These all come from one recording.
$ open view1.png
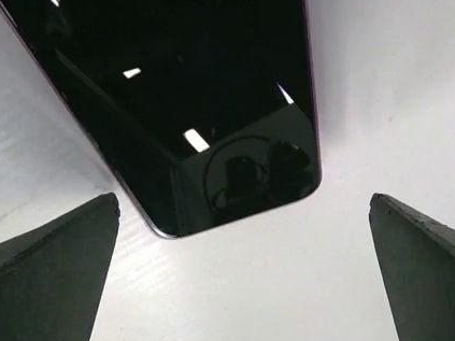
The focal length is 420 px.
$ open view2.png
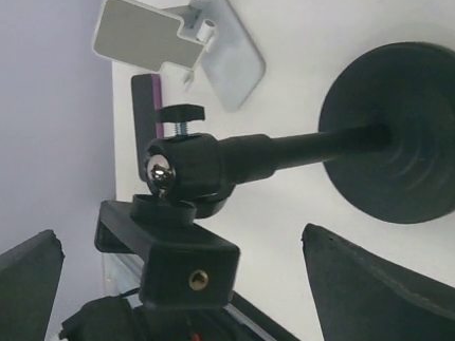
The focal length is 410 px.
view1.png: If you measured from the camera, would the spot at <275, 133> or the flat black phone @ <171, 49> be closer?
flat black phone @ <171, 49>
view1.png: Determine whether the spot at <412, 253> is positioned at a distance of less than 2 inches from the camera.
no
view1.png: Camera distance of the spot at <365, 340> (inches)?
13.6
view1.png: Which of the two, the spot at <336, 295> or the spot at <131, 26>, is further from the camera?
spot at <336, 295>
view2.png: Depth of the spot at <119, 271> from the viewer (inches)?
29.4
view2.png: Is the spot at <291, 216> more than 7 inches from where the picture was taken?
yes
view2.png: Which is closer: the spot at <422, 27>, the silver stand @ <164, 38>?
spot at <422, 27>
